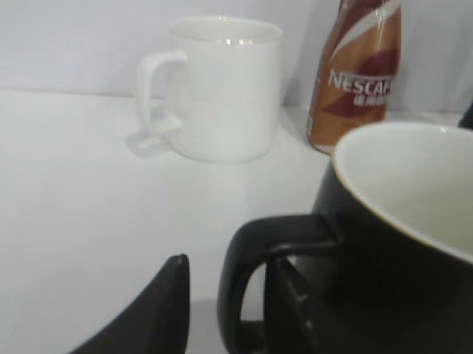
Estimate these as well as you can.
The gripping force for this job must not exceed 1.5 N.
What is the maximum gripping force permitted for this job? The maximum permitted gripping force is 1.5 N.
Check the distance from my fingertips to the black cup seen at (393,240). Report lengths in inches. Approximately 2.0 inches.
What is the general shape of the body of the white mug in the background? Roughly cylindrical
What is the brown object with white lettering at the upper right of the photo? It is a Nescafé drink bottle.
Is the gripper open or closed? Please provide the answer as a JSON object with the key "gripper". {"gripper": "open"}
